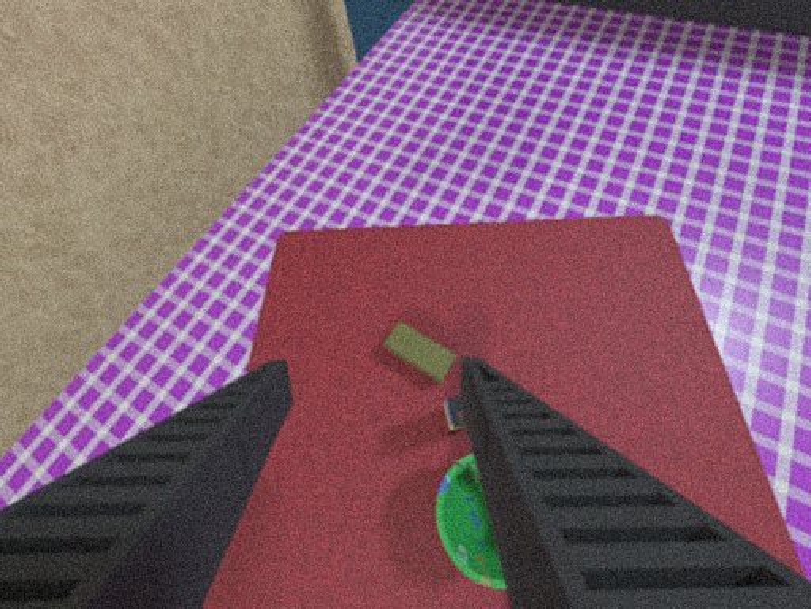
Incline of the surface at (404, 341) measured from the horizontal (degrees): 0
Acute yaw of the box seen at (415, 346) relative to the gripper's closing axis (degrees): 34
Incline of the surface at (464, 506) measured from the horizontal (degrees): 0
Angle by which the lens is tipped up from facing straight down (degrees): 24
